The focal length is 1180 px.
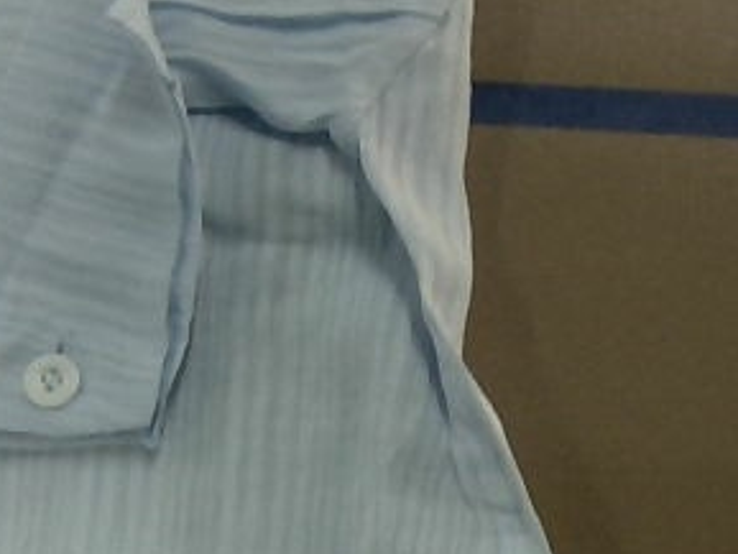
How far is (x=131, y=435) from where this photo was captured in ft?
0.88

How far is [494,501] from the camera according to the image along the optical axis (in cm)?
25.0

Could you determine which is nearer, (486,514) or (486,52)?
(486,514)

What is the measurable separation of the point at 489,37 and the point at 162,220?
0.09m

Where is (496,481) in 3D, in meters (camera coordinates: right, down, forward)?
(0.027, 0.044, 0.250)

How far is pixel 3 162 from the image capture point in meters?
0.28

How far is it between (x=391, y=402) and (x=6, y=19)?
0.12 meters

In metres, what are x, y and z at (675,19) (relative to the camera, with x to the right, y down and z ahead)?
(0.070, -0.058, 0.270)

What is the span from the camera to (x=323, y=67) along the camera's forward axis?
26.7 centimetres

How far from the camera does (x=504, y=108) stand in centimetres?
27.2

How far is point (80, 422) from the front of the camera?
0.27 metres

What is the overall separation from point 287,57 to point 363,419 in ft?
0.27

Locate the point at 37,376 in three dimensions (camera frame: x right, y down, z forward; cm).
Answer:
(-7.4, 2.3, 27.1)

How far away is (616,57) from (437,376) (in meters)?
0.08

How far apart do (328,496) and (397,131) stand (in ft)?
0.27

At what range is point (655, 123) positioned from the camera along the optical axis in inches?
10.51

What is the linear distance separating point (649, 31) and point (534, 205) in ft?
0.16

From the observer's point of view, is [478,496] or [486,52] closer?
[478,496]

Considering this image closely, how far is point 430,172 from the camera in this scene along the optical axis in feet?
0.86

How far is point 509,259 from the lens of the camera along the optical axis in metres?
0.27
